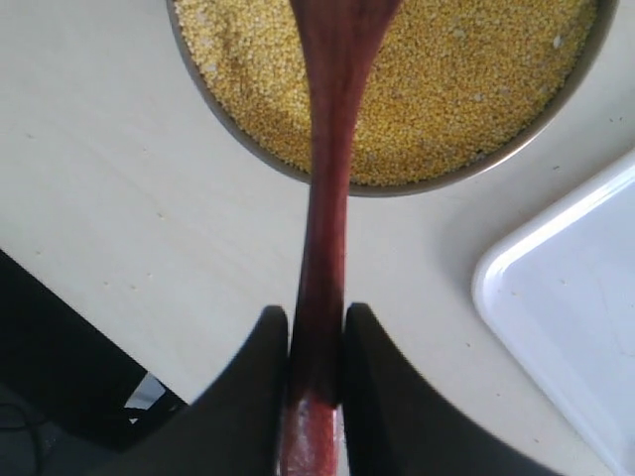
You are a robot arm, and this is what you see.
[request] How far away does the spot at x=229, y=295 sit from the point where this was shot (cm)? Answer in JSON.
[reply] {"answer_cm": 28.2}
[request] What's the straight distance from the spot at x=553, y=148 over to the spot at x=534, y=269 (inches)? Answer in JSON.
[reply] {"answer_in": 2.6}
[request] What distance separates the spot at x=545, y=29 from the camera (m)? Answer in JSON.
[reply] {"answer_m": 0.172}
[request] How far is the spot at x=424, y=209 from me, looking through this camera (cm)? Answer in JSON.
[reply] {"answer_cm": 26.0}
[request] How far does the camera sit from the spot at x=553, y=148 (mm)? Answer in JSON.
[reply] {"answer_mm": 248}
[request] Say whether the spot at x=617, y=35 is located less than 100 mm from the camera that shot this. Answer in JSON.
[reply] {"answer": false}
